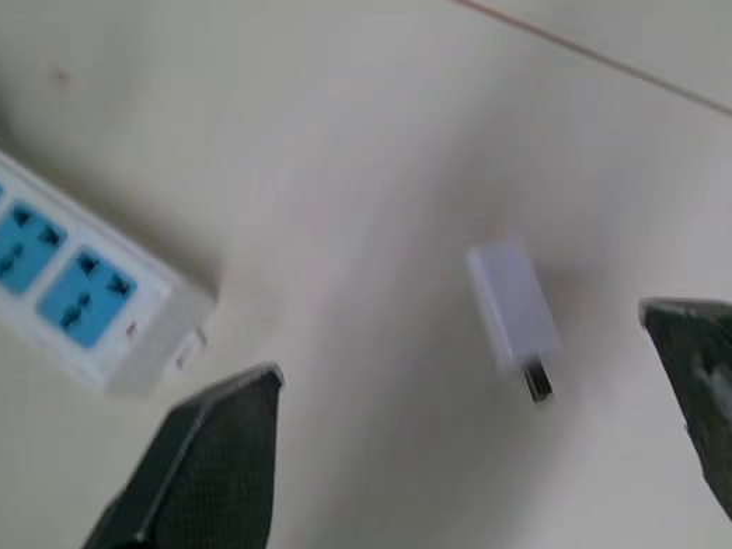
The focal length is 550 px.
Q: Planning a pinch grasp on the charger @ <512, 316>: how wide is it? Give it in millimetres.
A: 28 millimetres.
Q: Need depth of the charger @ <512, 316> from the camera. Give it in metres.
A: 0.22 metres.
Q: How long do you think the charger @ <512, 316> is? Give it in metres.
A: 0.07 metres.
